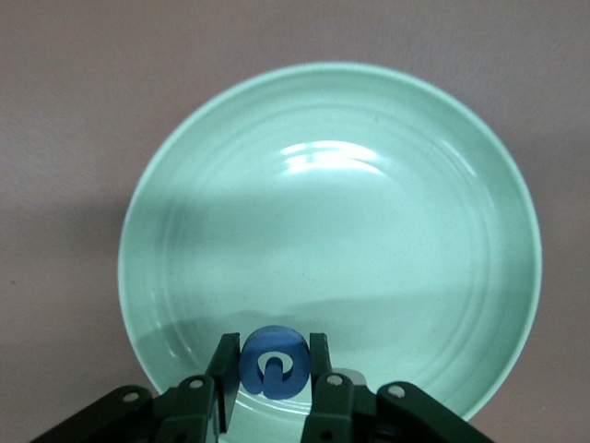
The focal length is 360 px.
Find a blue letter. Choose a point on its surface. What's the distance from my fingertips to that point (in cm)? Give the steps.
Where the fingertips would meet: at (273, 353), depth ≈ 16.4 cm
Blue letter: at (274, 363), depth ≈ 14.8 cm
Forward = object depth - fingertip depth = 14.8 - 16.4 = -1.6 cm
Right of the fingertips ≈ 0.1 cm
Down from the fingertips ≈ -0.2 cm
Distance = √(forward² + right² + down²) = √((-1.6)² + 0.1² + (-0.2)²) = 1.6 cm
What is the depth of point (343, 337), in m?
0.19
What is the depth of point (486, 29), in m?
0.17
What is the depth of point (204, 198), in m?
0.18
